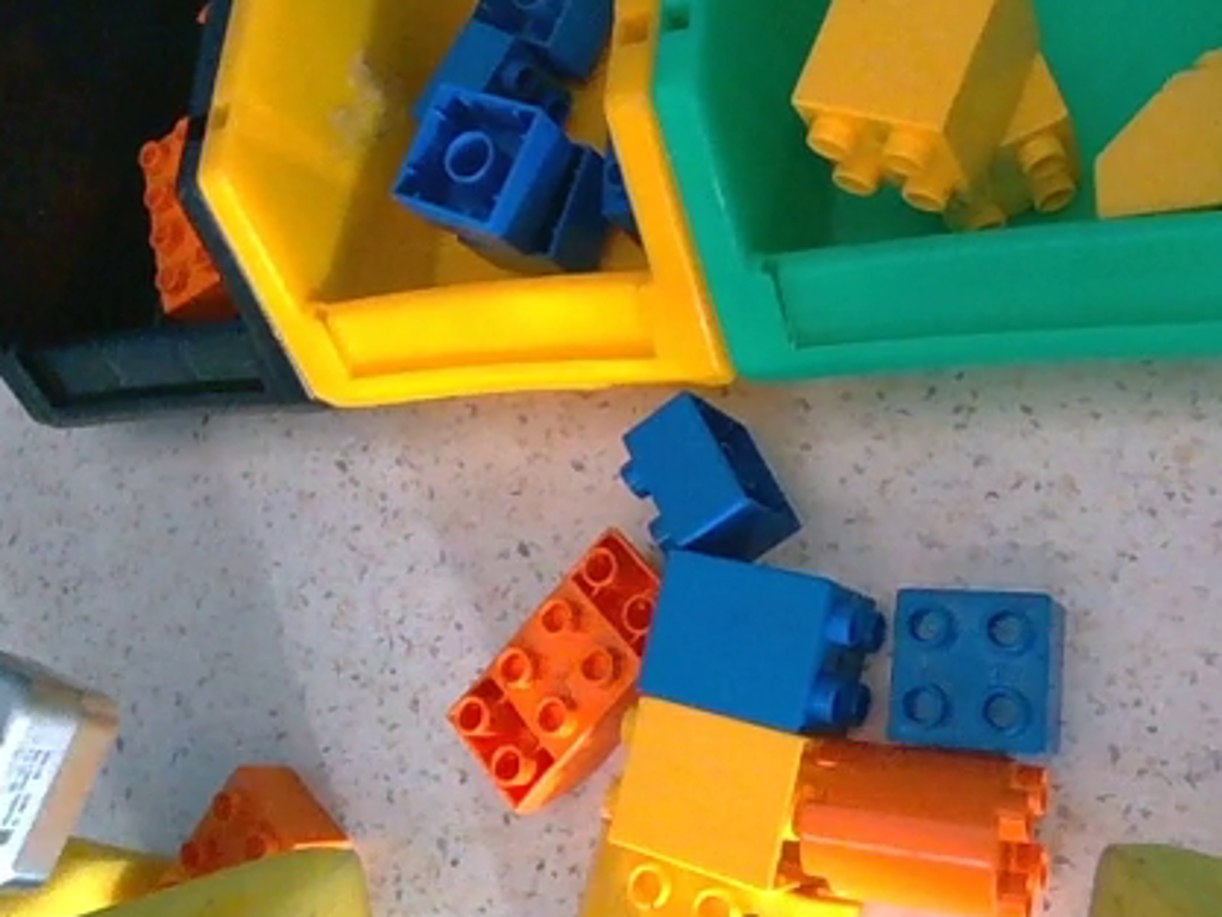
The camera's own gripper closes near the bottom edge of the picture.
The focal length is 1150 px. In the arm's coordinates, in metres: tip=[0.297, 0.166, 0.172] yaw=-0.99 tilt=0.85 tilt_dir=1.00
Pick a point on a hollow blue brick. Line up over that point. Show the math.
Hollow blue brick: at (695, 467)
Spot straight below the gripper: (1047, 857)
Gap right in the image ≈ -0.065 m
Gap up in the image ≈ 0.082 m
Image right, in the arm's axes = (cos(yaw), sin(yaw)) = (cos(-0.99), sin(-0.99)) = (0.549, -0.836)
Image up, in the arm's axes = (-sin(yaw), cos(yaw)) = (0.836, 0.549)
Move = gap right × image right + gap up × image up = -0.065 × (0.549, -0.836) + 0.082 × (0.836, 0.549) = (0.033, 0.099) m
Target = tip + move = (0.297, 0.166) + (0.033, 0.099) = (0.330, 0.265) m
Length of the move = √(0.033² + 0.099²) = 0.104 m
Lined up to begin with (within 0.02 m)? 0.104 ≥ 0.02, so no
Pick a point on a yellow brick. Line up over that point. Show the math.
Yellow brick: at (912, 80)
Spot straight below the gripper: (1047, 857)
Gap right in the image ≈ -0.002 m
Gap up in the image ≈ 0.138 m
Image right, in the arm's axes = (cos(yaw), sin(yaw)) = (cos(-0.99), sin(-0.99)) = (0.549, -0.836)
Image up, in the arm's axes = (-sin(yaw), cos(yaw)) = (0.836, 0.549)
Move = gap right × image right + gap up × image up = -0.002 × (0.549, -0.836) + 0.138 × (0.836, 0.549) = (0.114, 0.077) m
Target = tip + move = (0.297, 0.166) + (0.114, 0.077) = (0.411, 0.243) m
Length of the move = √(0.114² + 0.077²) = 0.138 m
Lined up to begin with (within 0.02 m)? 0.138 ≥ 0.02, so no
